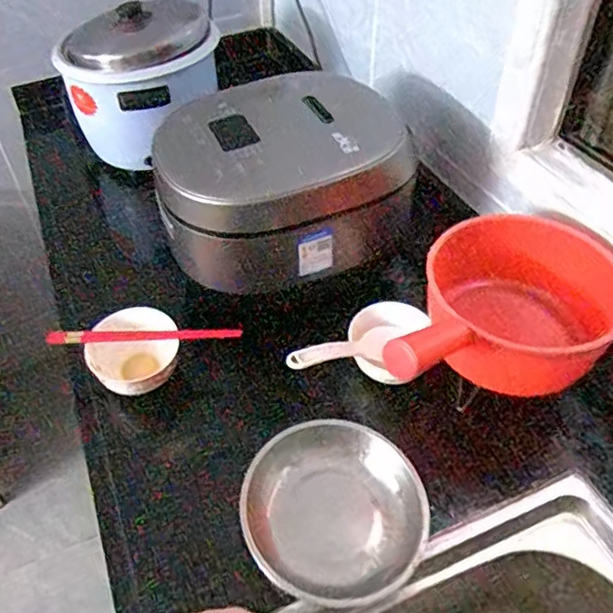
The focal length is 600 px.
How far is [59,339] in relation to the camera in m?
0.72

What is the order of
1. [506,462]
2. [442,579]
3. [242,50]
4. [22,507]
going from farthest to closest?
[22,507] > [242,50] > [506,462] > [442,579]

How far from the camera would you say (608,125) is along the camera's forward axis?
2.473 ft

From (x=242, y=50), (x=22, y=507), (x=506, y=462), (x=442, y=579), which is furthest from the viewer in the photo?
(x=22, y=507)

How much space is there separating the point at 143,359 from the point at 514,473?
452mm

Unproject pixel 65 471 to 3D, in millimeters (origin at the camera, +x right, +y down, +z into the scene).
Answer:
(-620, 415, 1519)

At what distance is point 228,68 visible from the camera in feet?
4.29

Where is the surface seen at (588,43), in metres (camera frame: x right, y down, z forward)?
(0.322, -0.305, 0.692)

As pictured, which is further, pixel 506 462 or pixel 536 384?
pixel 506 462

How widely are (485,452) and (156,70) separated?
0.70 meters

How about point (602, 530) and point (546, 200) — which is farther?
point (546, 200)

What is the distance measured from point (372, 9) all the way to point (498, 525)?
2.525 ft

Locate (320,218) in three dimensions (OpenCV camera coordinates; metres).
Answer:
(0.014, -0.103, 0.673)

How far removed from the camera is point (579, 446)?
699 millimetres

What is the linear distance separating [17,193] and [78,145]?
0.44 m

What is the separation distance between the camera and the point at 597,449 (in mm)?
692

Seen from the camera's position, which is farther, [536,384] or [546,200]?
[546,200]

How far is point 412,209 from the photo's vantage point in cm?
74.0

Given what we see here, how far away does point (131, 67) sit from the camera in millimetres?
874

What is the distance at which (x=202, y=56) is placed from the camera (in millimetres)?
920

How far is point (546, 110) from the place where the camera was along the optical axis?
737 mm

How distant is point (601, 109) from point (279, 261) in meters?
0.43

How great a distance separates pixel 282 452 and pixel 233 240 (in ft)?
0.79
